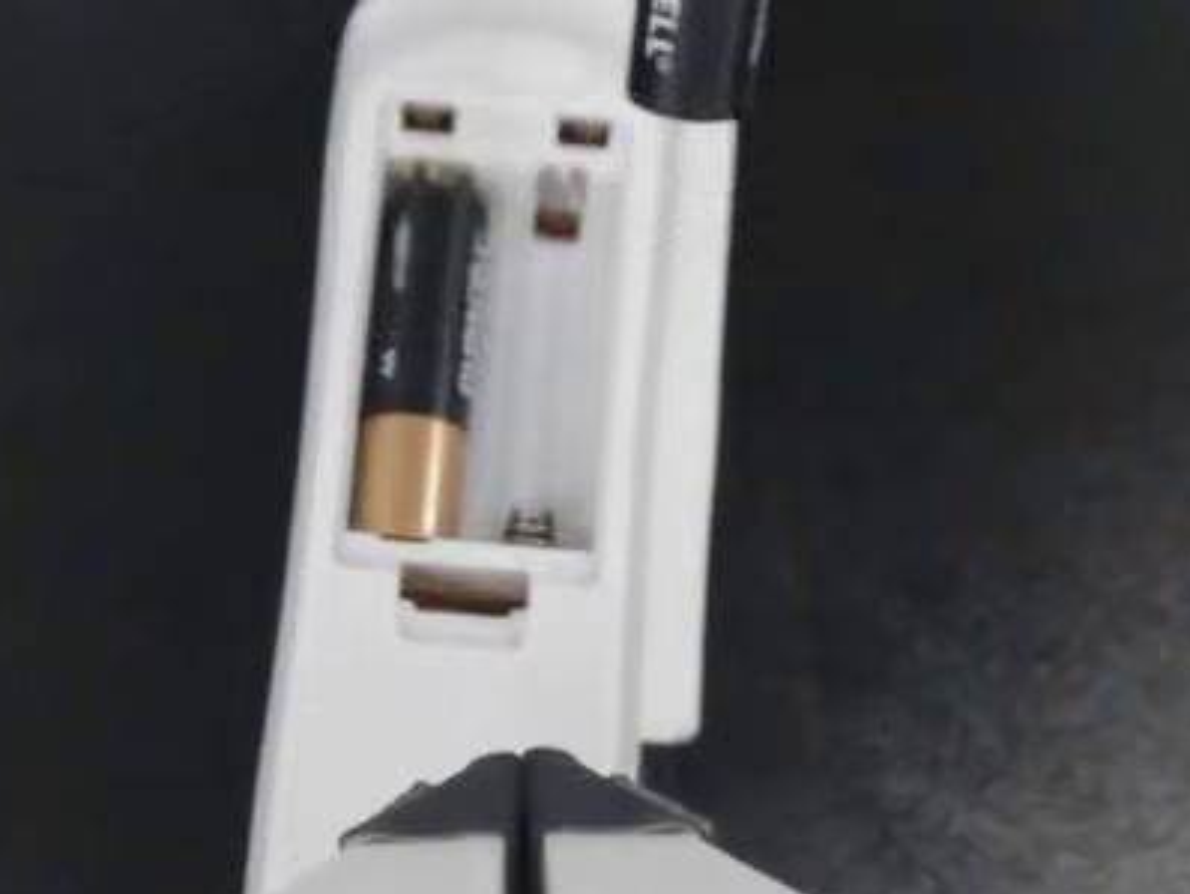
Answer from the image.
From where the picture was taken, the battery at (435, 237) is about 23 cm away.
